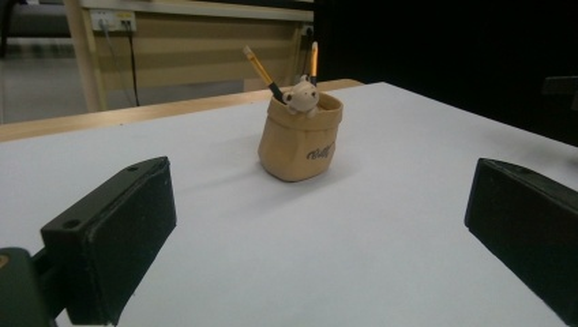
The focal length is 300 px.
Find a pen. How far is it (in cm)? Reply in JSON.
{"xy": [251, 57], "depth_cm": 27.4}
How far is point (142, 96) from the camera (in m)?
2.265
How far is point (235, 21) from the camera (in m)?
1.635
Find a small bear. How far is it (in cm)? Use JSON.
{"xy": [301, 98], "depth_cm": 25.7}
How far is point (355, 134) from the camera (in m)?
0.439
